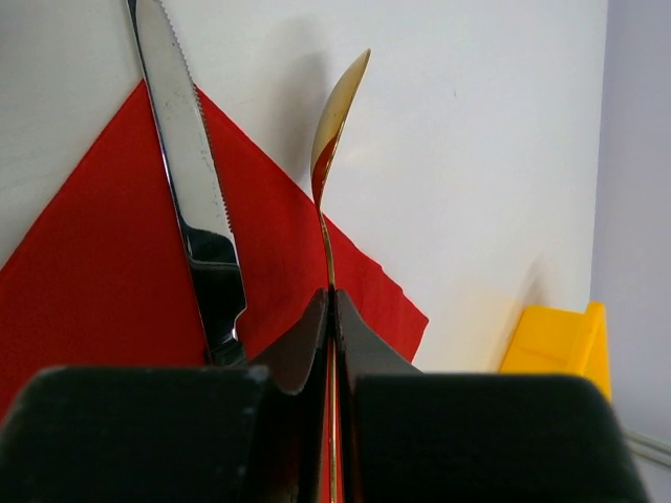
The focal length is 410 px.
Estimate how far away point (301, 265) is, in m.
0.16
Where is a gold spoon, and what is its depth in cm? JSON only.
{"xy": [331, 121], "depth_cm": 13.3}
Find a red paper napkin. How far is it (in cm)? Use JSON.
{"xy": [96, 283], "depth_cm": 11.0}
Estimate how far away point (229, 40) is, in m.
0.13
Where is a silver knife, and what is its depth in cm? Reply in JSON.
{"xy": [208, 240], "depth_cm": 13.1}
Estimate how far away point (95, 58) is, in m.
0.10
